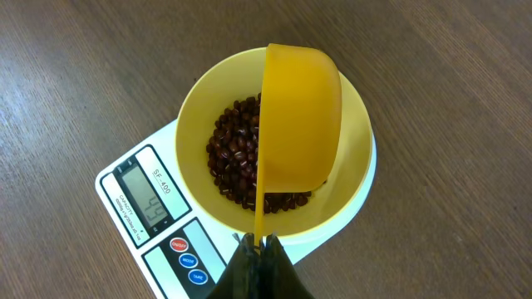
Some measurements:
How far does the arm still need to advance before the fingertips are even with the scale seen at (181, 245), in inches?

3.5in

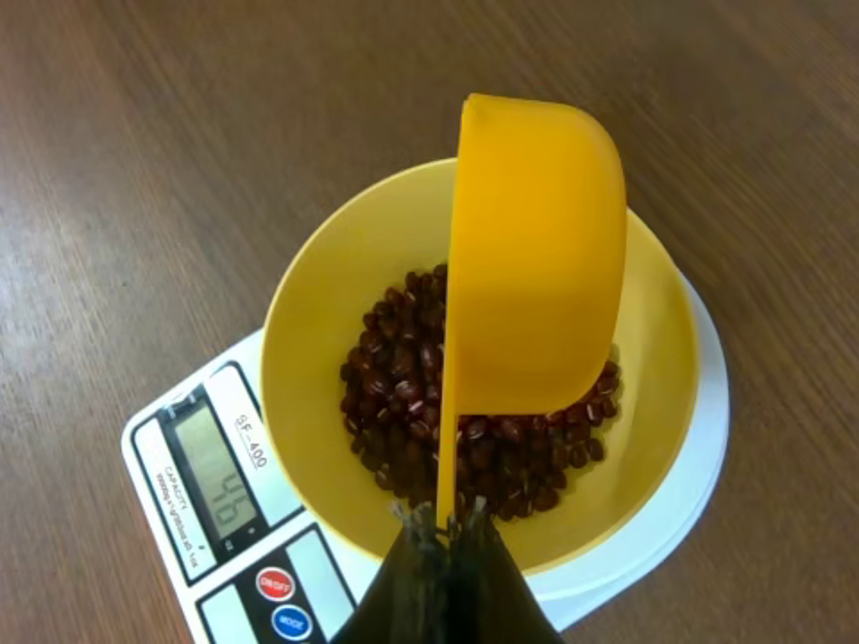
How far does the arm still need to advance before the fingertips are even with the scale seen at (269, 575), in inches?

3.1in

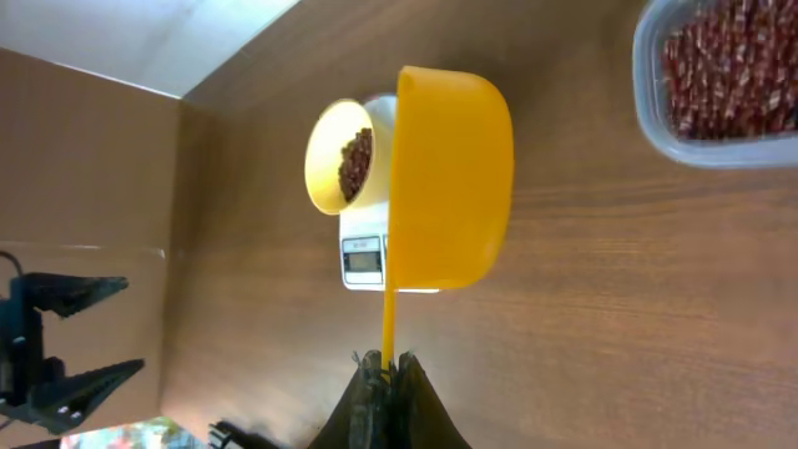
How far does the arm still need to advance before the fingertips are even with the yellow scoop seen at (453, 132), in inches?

1.6in

